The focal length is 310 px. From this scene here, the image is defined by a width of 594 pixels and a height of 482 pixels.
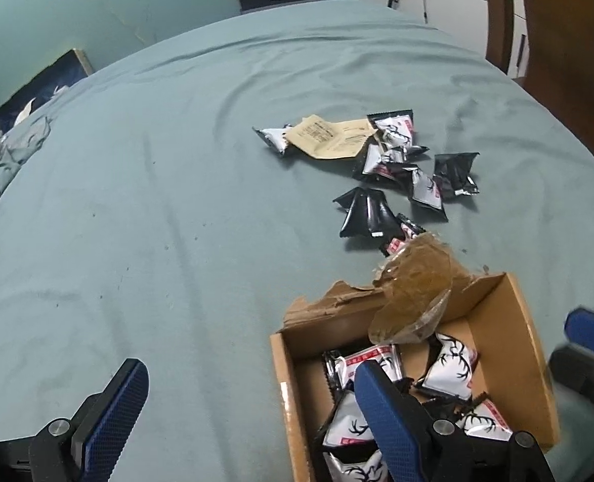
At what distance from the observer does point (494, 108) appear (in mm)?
394

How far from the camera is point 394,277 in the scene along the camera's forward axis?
17.6cm

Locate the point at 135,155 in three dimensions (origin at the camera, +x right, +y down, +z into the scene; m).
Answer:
(-0.231, -0.132, 0.404)

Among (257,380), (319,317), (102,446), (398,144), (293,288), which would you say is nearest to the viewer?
(102,446)

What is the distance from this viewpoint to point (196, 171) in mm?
360

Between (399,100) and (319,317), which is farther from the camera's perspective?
(399,100)

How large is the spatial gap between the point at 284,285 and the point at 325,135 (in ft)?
0.621

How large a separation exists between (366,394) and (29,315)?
38.6 centimetres

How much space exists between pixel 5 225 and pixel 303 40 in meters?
0.689

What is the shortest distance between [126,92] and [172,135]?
30.2 cm

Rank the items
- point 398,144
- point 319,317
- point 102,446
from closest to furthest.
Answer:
point 102,446, point 319,317, point 398,144

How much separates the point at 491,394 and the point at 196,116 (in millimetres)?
501

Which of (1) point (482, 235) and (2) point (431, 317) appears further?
(1) point (482, 235)

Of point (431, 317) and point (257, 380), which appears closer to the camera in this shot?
point (431, 317)

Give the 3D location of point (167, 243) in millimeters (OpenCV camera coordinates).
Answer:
(-132, 1, 301)

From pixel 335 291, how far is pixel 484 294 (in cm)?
12.4

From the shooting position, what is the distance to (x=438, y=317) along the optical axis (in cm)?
18.9

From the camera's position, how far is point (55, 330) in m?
0.252

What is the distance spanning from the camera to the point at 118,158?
409 mm

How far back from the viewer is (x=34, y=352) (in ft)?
0.779

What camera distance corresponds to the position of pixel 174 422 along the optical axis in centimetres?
19.9

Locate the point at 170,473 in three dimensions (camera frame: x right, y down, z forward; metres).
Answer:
(-0.092, 0.177, 0.175)

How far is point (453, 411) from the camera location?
18.0 centimetres
